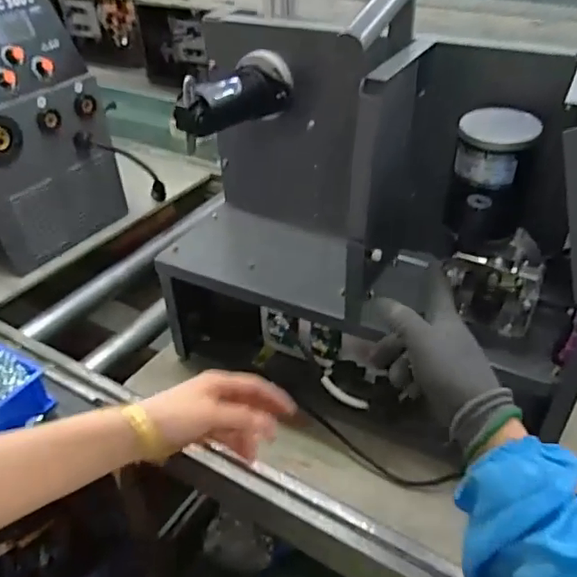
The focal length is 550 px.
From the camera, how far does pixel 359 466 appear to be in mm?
649

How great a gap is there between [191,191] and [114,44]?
1182 millimetres

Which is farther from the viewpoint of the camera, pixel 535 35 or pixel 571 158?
pixel 535 35

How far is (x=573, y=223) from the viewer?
1.406ft

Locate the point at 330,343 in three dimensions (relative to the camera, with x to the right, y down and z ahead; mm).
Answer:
(57, 74, 721)

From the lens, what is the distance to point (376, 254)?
59.1cm

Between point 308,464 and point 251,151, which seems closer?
point 308,464

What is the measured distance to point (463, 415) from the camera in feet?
1.404

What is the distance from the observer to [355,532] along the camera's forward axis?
0.595m

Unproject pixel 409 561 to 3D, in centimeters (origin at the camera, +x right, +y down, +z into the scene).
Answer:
(12.8, 29.0, 56.5)

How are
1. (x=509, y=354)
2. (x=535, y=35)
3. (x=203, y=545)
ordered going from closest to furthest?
(x=509, y=354) → (x=535, y=35) → (x=203, y=545)

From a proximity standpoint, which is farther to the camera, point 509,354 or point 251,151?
point 251,151

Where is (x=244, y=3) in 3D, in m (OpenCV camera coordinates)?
(-0.086, -0.557, 1.106)

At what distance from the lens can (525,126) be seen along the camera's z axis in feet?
1.665

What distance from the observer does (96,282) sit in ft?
3.309

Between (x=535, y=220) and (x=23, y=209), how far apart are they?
0.824 meters

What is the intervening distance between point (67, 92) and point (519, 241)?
797 millimetres

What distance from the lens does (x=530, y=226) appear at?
60.9 centimetres

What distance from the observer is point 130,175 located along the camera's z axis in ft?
3.756

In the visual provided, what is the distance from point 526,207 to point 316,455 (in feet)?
1.249

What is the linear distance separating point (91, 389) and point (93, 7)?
6.053 ft

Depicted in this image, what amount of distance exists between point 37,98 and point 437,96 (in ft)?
2.161

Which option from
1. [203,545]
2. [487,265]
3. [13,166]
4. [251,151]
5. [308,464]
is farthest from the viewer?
[203,545]
